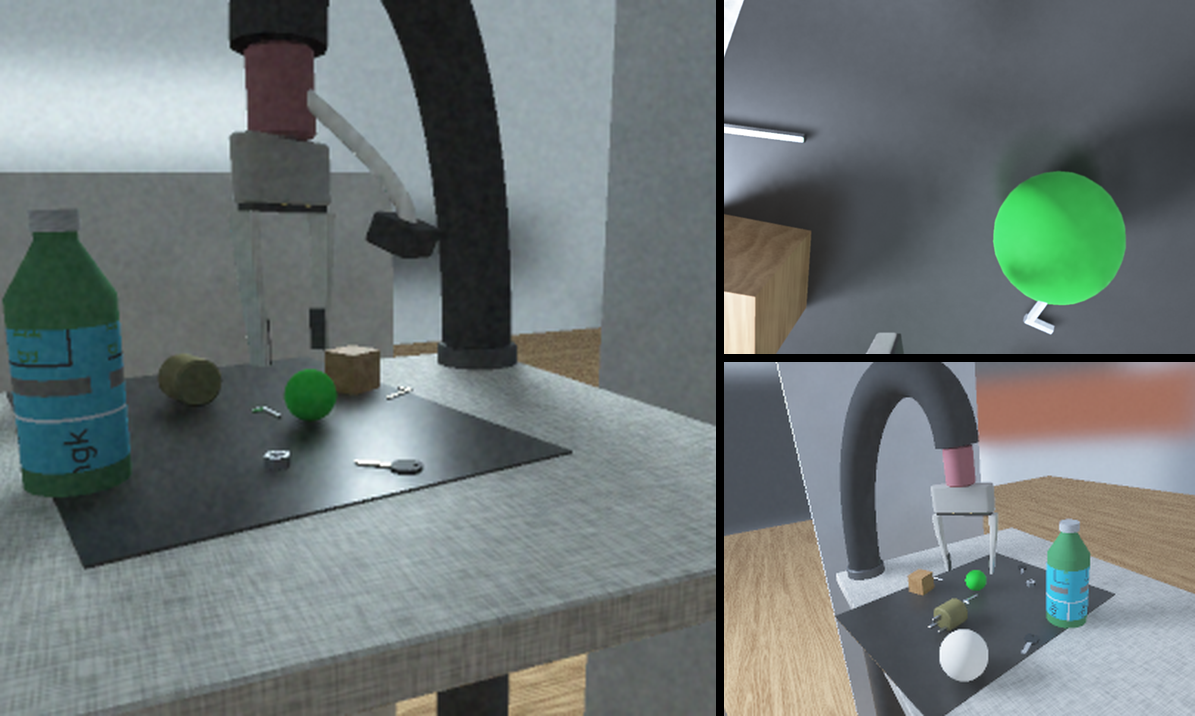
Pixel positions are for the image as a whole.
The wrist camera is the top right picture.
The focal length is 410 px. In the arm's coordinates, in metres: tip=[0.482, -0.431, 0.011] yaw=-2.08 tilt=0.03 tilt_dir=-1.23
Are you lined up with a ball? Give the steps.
Ball: pixel (1059, 237)
Spot straight below the gripper: (1044, 299)
Gap right in the picture ≈ 0.003 m
Gap up in the picture ≈ 0.030 m
Picture right, in the arm's axes = (cos(yaw), sin(yaw)) = (cos(-2.08), sin(-2.08)) = (-0.487, -0.873)
Picture up, in the arm's axes = (-sin(yaw), cos(yaw)) = (0.873, -0.487)
Move = gap right · picture right + gap up · picture up = 0.003 · (-0.487, -0.873) + 0.030 · (0.873, -0.487) = (0.025, -0.017) m
New position = tip + move = (0.482, -0.431) + (0.025, -0.017) = (0.507, -0.448) m
Distance to move = √(0.025² + (-0.017)²) = 0.030 m
Lined up (within 0.02 m)? 0.030 ≥ 0.02, so no
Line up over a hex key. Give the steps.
Hex key: pixel (1036, 321)
Spot straight below the gripper: (1044, 299)
Gap right in the picture ≈ 0.001 m
Gap up in the picture ≈ -0.034 m
Picture right, in the arm's axes = (cos(yaw), sin(yaw)) = (cos(-2.08), sin(-2.08)) = (-0.487, -0.873)
Picture up, in the arm's axes = (-sin(yaw), cos(yaw)) = (0.873, -0.487)
Move = gap right · picture right + gap up · picture up = 0.001 · (-0.487, -0.873) + (-0.034) · (0.873, -0.487) = (-0.030, 0.016) m
New position = tip + move = (0.482, -0.431) + (-0.030, 0.016) = (0.452, -0.415) m
Distance to move = √((-0.030)² + 0.016²) = 0.034 m
Lined up to begin with (within 0.02 m)? 0.034 ≥ 0.02, so no
